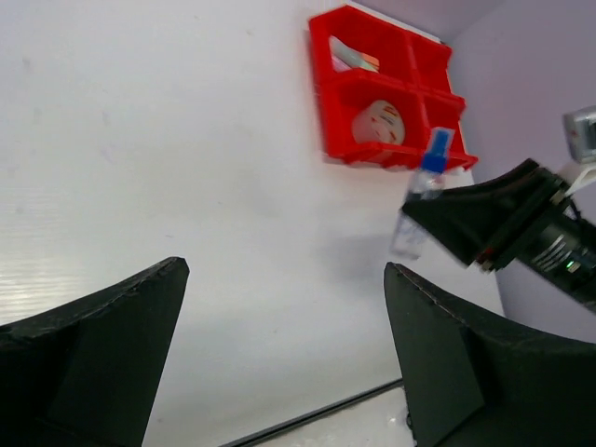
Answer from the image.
Estimate the camera's range to the bottle seen at x=421, y=192. Measure in cm. Roughly is fine. Just the number. -> 35
At what distance from the camera does the containers seen at x=346, y=24 appear (cm)? Roughly is fine. Just the number. -> 60
Which is closer to where the photo was taken from, the surface at x=64, y=61 or the tape roll seen at x=382, y=119? -> surface at x=64, y=61
Work out how far the surface at x=365, y=219 is from the camera's viewpoint. Measure in cm. Roughly is fine. Just the number. -> 60
